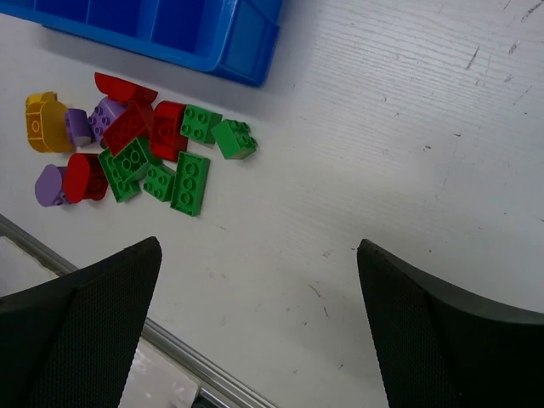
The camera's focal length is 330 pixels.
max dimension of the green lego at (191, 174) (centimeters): 6.3
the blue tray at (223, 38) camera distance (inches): 9.1
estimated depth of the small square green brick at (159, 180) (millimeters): 353
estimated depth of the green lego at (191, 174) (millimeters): 347
